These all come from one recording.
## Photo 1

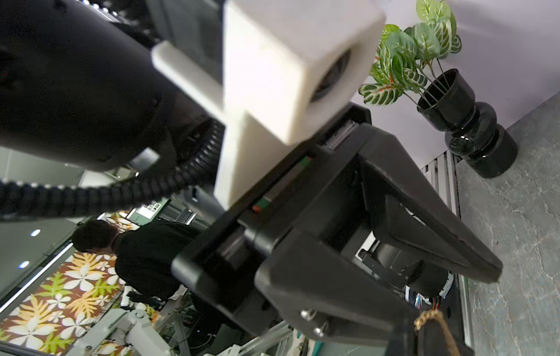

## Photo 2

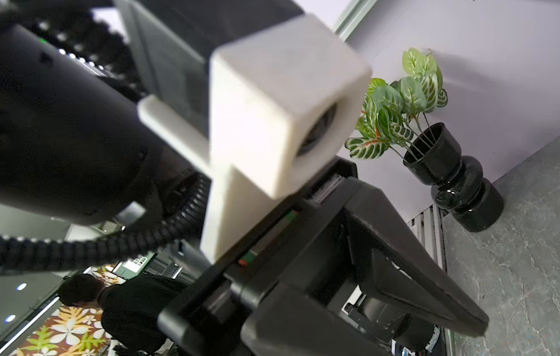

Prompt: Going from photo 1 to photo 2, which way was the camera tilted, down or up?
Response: up

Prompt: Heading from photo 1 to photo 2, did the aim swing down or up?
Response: up

